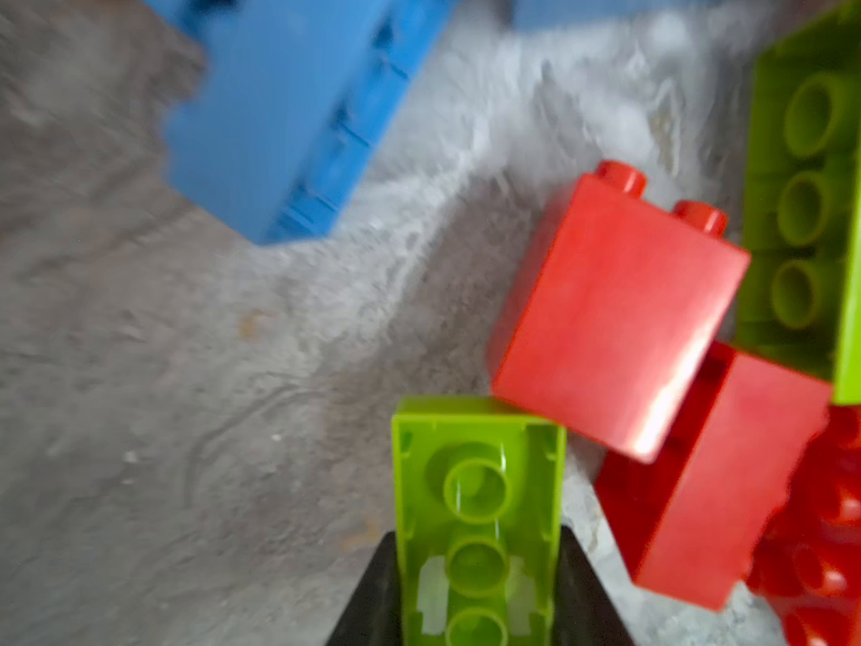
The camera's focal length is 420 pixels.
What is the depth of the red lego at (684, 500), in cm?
7.9
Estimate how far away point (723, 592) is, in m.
0.085
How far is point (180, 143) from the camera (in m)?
0.069
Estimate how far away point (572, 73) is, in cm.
9.2
